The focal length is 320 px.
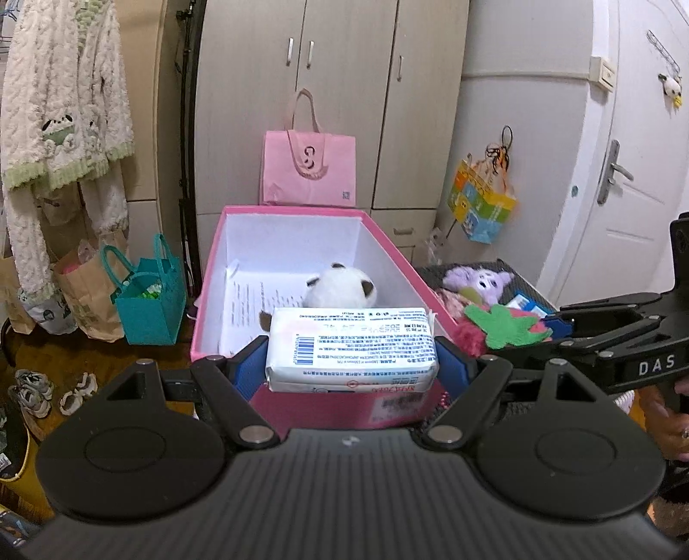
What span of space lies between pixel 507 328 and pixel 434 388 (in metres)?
0.12

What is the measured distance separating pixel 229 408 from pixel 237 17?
115.7cm

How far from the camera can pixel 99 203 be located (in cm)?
89.0

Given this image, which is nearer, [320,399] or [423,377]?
[423,377]

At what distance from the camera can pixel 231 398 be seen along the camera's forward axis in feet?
0.25

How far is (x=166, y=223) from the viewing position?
1158 millimetres

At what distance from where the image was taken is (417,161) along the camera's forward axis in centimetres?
128.0

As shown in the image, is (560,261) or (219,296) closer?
(219,296)

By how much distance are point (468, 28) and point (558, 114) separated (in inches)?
27.18

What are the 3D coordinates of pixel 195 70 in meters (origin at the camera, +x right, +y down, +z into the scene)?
(-0.513, -0.654, 0.842)

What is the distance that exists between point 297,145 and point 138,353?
1.00 meters

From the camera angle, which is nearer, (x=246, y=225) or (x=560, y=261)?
(x=246, y=225)

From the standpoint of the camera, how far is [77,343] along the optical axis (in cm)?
97.3

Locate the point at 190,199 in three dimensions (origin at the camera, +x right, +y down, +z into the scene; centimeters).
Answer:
(-58.0, -24.3, 106.5)

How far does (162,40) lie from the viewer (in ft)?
2.65

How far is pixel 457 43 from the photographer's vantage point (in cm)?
106.0

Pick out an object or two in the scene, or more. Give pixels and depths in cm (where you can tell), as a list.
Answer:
- pink box (300, 215): 44.5 cm
- panda plush (339, 290): 36.2 cm
- white door (625, 129)
- tissue pack (350, 344): 14.2 cm
- pink tote bag (310, 168): 102.2 cm

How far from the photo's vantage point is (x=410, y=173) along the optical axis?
1.30m
